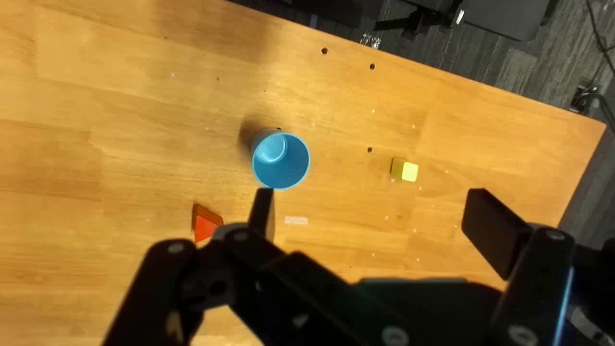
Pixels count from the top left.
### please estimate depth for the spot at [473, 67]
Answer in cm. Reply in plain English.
Looking through the camera, the spot at [473, 67] is about 150.0 cm away.

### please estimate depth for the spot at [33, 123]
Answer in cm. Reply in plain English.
Looking through the camera, the spot at [33, 123] is about 44.2 cm away.

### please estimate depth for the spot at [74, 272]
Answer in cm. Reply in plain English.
Looking through the camera, the spot at [74, 272] is about 50.9 cm away.

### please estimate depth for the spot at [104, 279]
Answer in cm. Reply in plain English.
Looking through the camera, the spot at [104, 279] is about 52.4 cm away.

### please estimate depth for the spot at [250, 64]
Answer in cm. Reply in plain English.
Looking through the camera, the spot at [250, 64] is about 49.1 cm away.

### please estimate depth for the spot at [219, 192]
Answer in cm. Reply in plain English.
Looking through the camera, the spot at [219, 192] is about 53.3 cm away.

